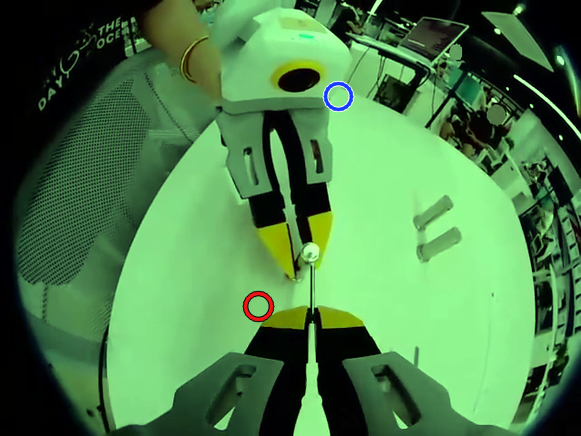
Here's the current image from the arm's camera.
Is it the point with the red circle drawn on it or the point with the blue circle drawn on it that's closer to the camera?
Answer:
The point with the red circle drawn on it
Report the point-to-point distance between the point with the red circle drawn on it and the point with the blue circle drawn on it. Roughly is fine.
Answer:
Approximately 46 centimeters
